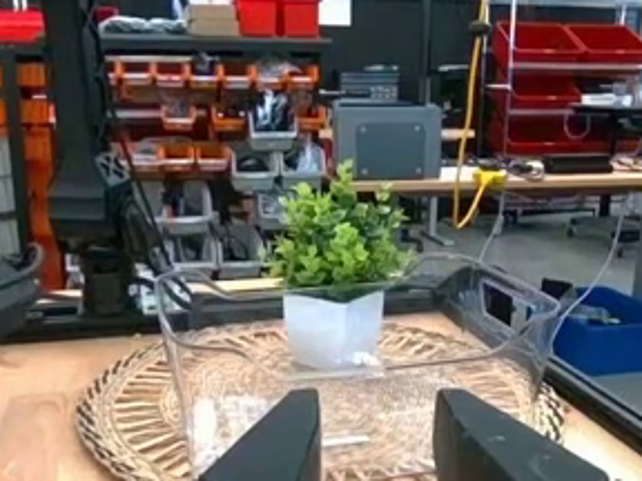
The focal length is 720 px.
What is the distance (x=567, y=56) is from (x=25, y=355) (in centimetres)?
413.7

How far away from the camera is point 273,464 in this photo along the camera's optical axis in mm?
77

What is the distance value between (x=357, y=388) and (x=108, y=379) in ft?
0.934

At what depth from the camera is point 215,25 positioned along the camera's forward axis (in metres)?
2.382

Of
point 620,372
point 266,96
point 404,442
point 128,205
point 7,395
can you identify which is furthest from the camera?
point 620,372

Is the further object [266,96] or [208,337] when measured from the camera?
[266,96]

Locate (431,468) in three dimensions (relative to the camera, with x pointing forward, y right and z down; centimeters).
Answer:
(46.3, 7.2, 14.9)

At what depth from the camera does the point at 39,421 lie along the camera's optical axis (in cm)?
56.2

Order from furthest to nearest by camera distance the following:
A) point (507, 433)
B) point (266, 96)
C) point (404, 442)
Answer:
point (266, 96) → point (404, 442) → point (507, 433)

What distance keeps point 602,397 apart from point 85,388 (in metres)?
0.433

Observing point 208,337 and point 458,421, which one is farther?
point 208,337

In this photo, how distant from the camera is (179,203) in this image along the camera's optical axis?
8.280 ft

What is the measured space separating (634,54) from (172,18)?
2.976 metres

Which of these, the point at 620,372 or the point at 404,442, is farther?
the point at 620,372

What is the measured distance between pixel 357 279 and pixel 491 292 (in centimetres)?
11.2

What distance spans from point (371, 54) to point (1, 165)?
2709 millimetres

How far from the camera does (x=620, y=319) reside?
3.215 m

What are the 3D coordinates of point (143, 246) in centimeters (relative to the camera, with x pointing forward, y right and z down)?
(74.6, -18.4, 0.7)

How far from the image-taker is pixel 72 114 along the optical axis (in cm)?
66.5

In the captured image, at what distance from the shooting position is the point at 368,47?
4.842 meters

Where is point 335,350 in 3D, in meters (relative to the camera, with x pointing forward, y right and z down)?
(0.631, 0.012, 0.098)

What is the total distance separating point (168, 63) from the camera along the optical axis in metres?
2.363

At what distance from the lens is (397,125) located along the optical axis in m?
2.601
